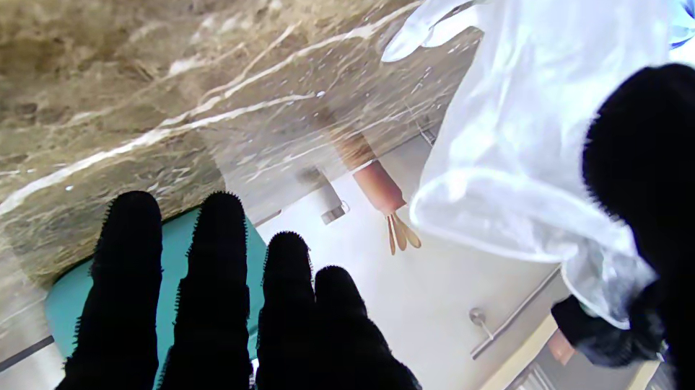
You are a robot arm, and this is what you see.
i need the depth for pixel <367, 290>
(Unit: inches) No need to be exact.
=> 27 inches.
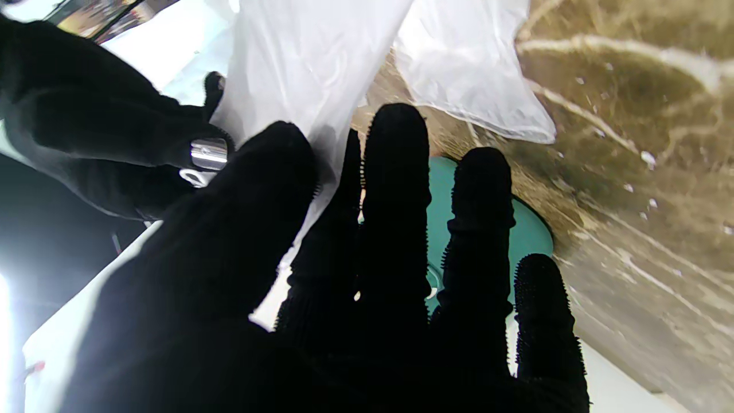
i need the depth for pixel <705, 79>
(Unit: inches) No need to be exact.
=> 4 inches.
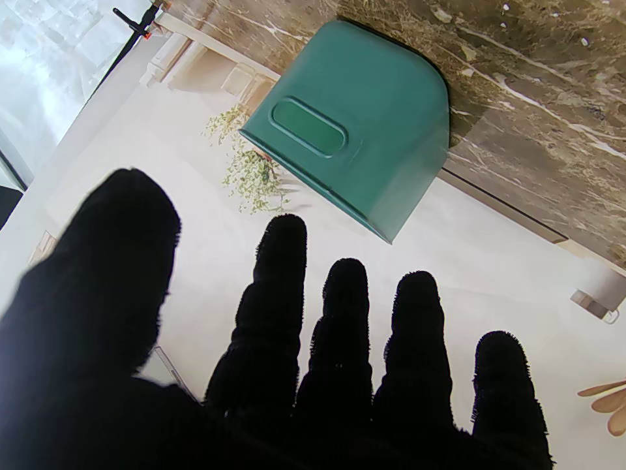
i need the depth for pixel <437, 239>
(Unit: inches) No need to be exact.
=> 24 inches.
